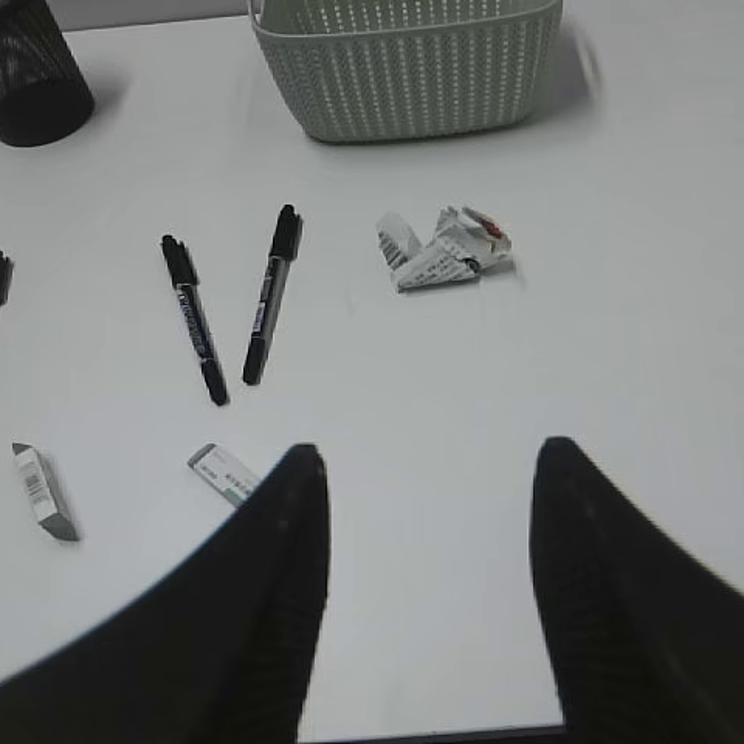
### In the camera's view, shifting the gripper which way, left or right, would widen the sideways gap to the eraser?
right

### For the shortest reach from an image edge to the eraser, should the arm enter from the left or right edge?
left

